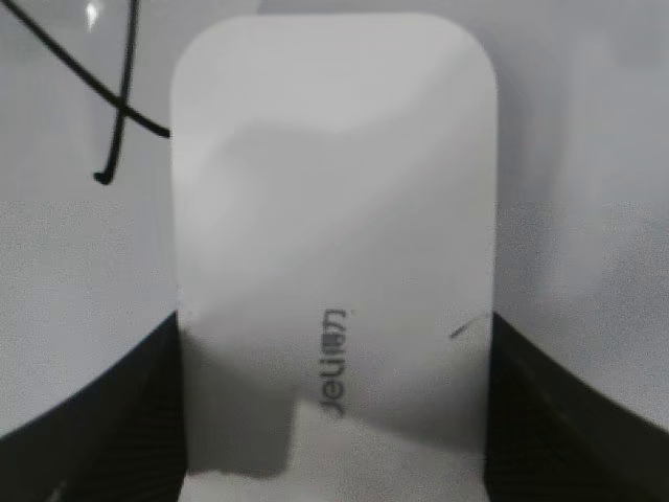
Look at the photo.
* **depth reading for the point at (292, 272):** 10.2 centimetres
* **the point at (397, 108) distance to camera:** 9.8 centimetres
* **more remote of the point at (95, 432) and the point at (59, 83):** The point at (59, 83)
